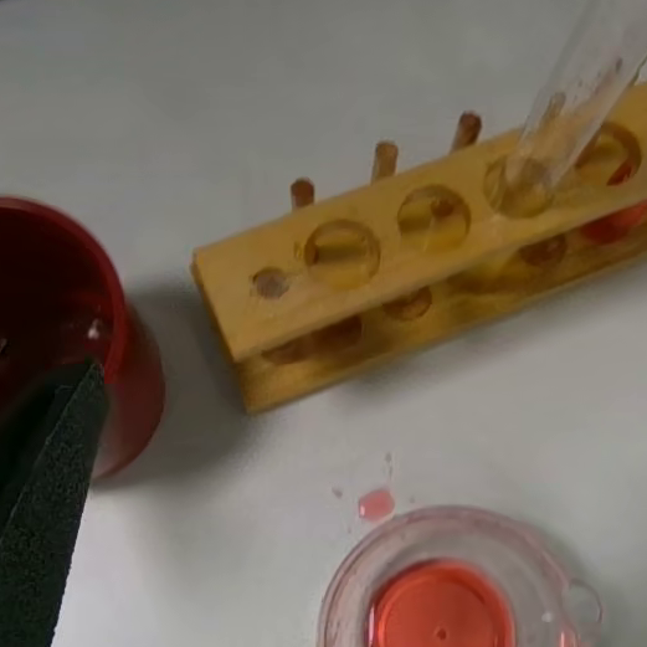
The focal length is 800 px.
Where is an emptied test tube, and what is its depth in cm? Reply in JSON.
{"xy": [558, 142], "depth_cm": 21.5}
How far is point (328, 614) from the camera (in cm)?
30.3
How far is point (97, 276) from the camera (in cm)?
26.0
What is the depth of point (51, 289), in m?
0.29
